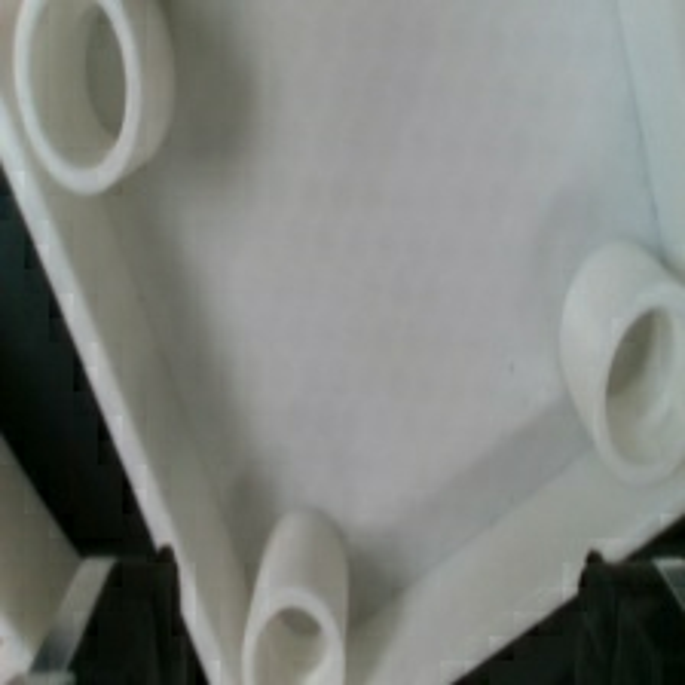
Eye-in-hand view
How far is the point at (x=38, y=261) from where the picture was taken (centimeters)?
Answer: Depth: 15.8 centimeters.
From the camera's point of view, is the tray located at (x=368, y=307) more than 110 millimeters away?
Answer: yes
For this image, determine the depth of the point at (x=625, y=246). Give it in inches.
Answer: 6.1 inches, roughly.
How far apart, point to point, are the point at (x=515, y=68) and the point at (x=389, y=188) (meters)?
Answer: Close to 0.042 meters.
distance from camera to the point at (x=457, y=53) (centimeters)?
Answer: The depth is 14.6 centimeters.
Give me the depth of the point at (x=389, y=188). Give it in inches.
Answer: It's roughly 6.0 inches from the lens.
